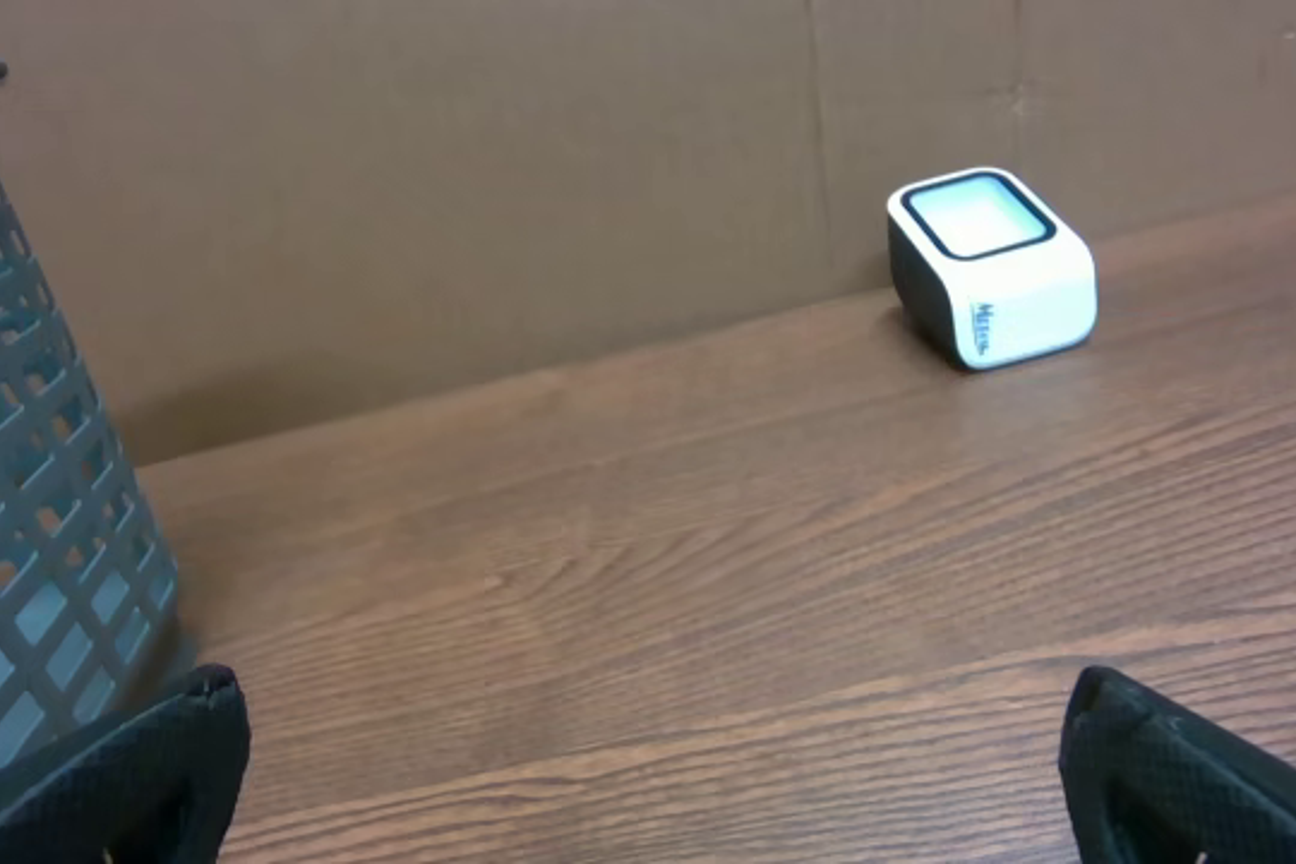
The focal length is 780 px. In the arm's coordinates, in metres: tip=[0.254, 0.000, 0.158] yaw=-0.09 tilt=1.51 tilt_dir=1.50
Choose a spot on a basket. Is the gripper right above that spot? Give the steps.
Basket: at (22, 577)
Where the gripper would land: below the picture
Offset right in the picture ≈ -0.239 m
Offset up in the picture ≈ 0.148 m
Picture right, in the arm's axes = (cos(yaw), sin(yaw)) = (cos(-0.09), sin(-0.09)) = (0.996, -0.090)
Picture up, in the arm's axes = (-sin(yaw), cos(yaw)) = (0.090, 0.996)
Move = offset right * picture right + offset up * picture up = -0.239 * (0.996, -0.090) + 0.148 * (0.090, 0.996) = (-0.225, 0.169) m
Goal = tip + move = (0.254, 0.000) + (-0.225, 0.169) = (0.029, 0.169) m
Length of the move = sqrt((-0.225)^2 + 0.169^2) = 0.281 m
Lined up (within 0.02 m)? 0.281 >= 0.02, so no
